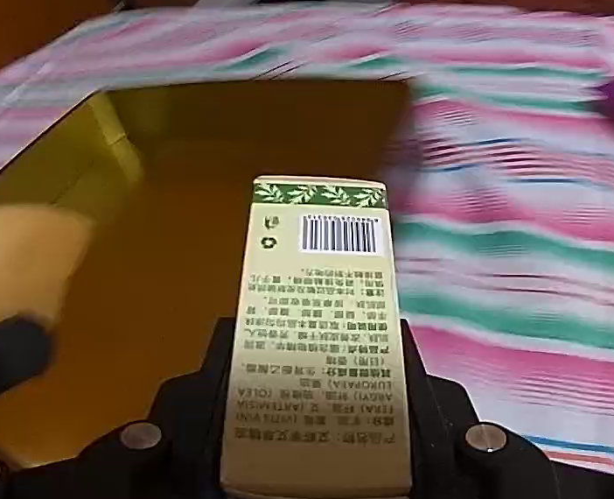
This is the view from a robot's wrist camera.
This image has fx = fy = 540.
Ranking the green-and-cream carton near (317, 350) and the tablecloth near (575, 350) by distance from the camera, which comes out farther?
The tablecloth.
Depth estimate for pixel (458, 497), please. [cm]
7.0 cm.
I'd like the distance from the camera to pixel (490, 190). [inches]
10.8 in.
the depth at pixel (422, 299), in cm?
23.9 cm.
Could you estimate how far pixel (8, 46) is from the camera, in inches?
34.2 in.
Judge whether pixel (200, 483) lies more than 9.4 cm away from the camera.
No.
